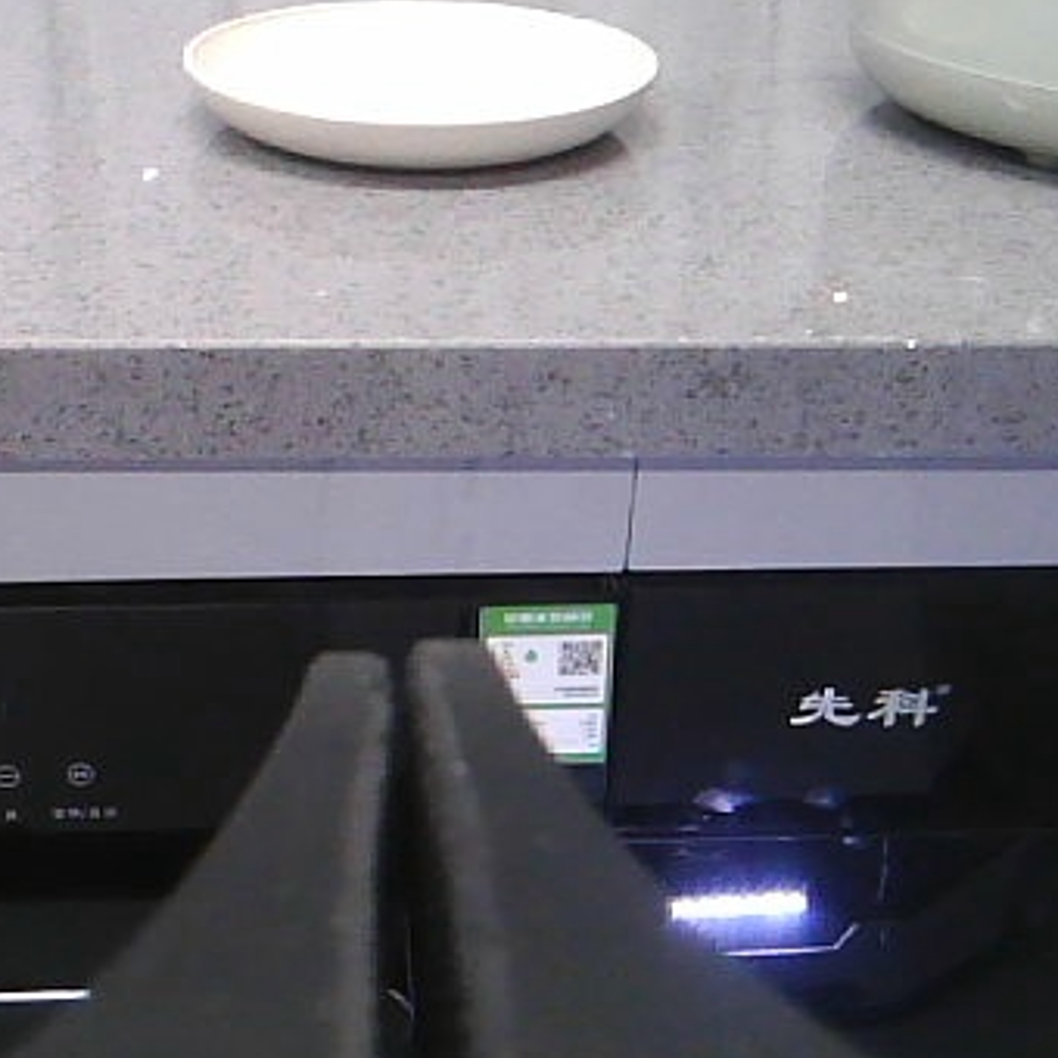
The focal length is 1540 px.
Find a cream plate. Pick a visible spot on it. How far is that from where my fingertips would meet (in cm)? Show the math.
Where the fingertips would meet: at (397, 752), depth ≈ 12.0 cm
Cream plate: at (412, 85), depth ≈ 68.9 cm
Forward = object depth - fingertip depth = 68.9 - 12.0 = 56.9 cm
Right of the fingertips ≈ 0.8 cm
Down from the fingertips ≈ -15.6 cm
Total distance = sqrt(forward^2 + right^2 + down^2) = sqrt(56.9^2 + 0.8^2 + (-15.6)^2) = 59.0 cm
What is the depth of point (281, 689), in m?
0.503
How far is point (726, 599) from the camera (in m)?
0.502
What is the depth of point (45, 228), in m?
0.525
